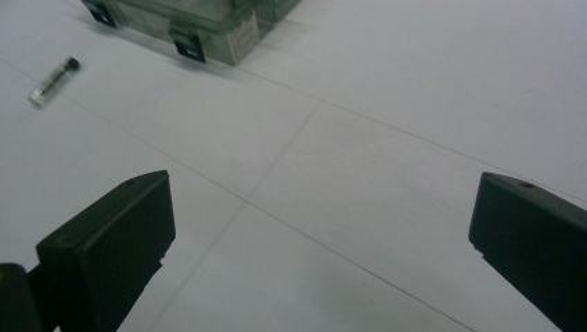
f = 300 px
How far apart are the spot at pixel (58, 31) and the spot at pixel (313, 122) in real space, point to point?
29 centimeters.
How far apart are the spot at pixel (511, 188) and the spot at pixel (310, 35) in real space, point to point?
22 centimeters.
How far apart are the spot at pixel (116, 83) and the spot at pixel (123, 61) in real space, point to point?
3 centimeters.
